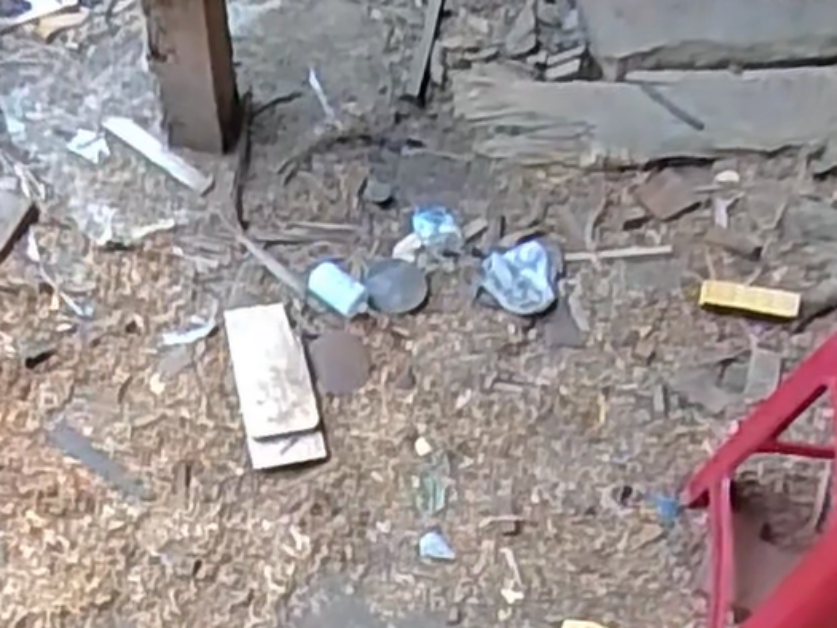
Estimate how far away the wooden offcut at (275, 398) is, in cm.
158.5
